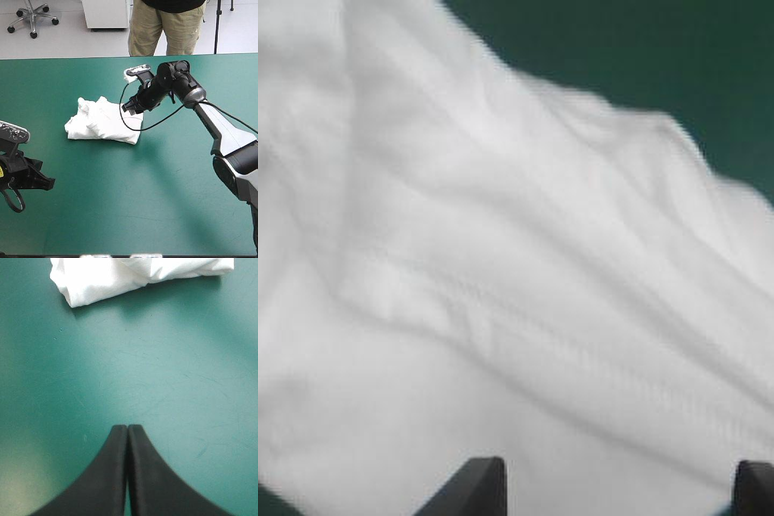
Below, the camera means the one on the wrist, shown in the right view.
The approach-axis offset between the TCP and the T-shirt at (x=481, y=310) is 101 mm.
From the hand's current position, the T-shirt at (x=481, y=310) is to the left.
